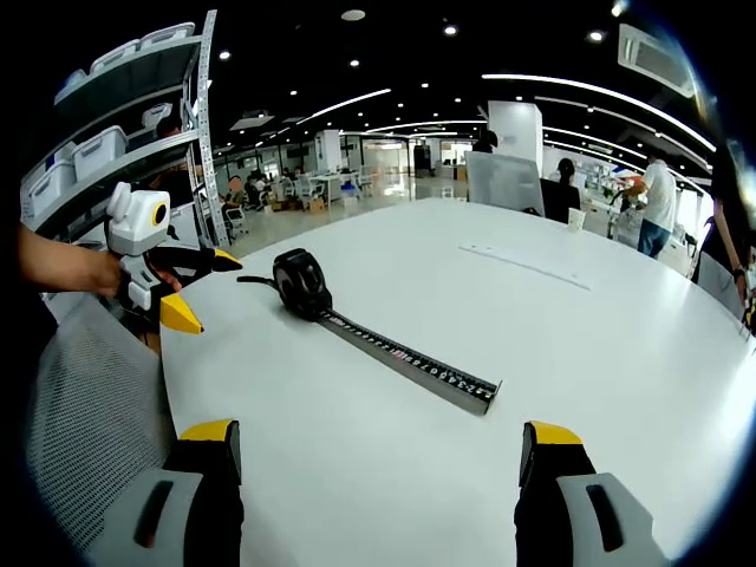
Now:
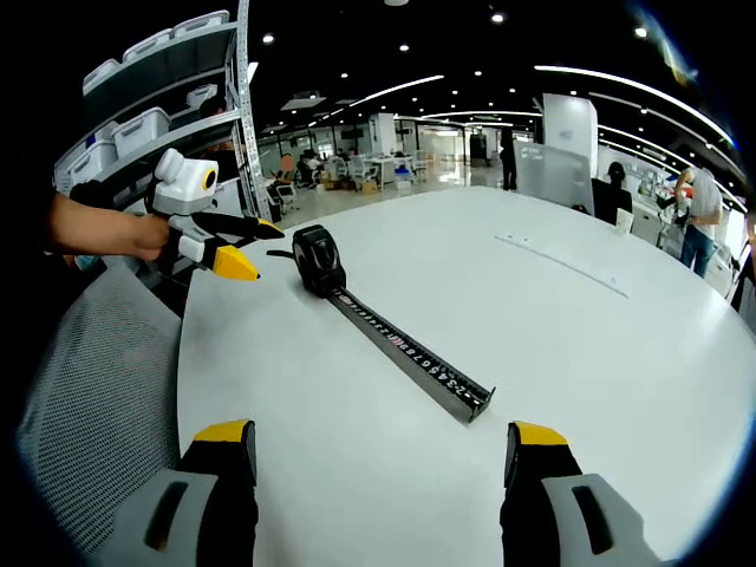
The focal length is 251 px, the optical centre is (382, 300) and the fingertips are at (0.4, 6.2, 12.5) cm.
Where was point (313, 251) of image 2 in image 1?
[300, 275]
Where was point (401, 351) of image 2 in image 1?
[407, 363]
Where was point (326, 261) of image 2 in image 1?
[314, 284]
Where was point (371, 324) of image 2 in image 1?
[370, 342]
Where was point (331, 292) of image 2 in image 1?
[319, 315]
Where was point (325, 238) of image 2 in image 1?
[311, 261]
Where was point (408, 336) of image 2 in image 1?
[410, 348]
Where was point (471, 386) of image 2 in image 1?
[479, 384]
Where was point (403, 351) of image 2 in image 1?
[409, 363]
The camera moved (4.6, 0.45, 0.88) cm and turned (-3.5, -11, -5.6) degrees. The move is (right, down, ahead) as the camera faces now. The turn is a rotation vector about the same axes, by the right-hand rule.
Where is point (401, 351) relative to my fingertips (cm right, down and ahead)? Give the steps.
Match in image 1: (407, 363)
Lens distortion: small
Corrected for the turn = (407, 363) rotated by (3.5, 11, 5.6) degrees = (451, 353)
Disparity in x = 451 - 401 = 50 px
Pixels from centre = 451 - 382 = 69 px
Depth = (focal length * move right - pixels from centre * move ahead) / disparity = (251 * 4.6 - 69 * 0.88) / 50 = (1154.6 - 60.72) / 50 = 1093.88 / 50 = 21.9 cm
Right of the camera = (x - centre x) * depth / focal length = (401 - 382) * 21.9 / 251 = 1.7 cm
Down from the camera = (y - centre y) * depth / focal length = (351 - 300) * 21.9 / 251 = 4.4 cm
Offset = (right, down, depth) - fingertips = (1.7, 4.4, 21.9) - (0.4, 6.2, 12.5) = (1.3, -1.8, 9.4) cm
Between the fingers? no
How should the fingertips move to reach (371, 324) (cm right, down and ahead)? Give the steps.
Match in image 1: (370, 342)
Lens distortion: small
Corrected for the turn = (370, 342) rotated by (3.5, 11, 5.6) degrees = (415, 328)
Disparity in x = 415 - 371 = 44 px
Pixels from centre = 415 - 382 = 33 px
Depth = (focal length * move right - pixels from centre * move ahead) / disparity = (251 * 4.6 - 33 * 0.88) / 44 = (1154.6 - 29.04) / 44 = 1125.56 / 44 = 25.6 cm
Right of the camera = (x - centre x) * depth / focal length = (371 - 382) * 25.6 / 251 = -1.1 cm
Down from the camera = (y - centre y) * depth / focal length = (324 - 300) * 25.6 / 251 = 2.4 cm
Offset = (right, down, depth) - fingertips = (-1.1, 2.4, 25.6) - (0.4, 6.2, 12.5) = (-1.5, -3.8, 13.1) cm
Between the fingers? no
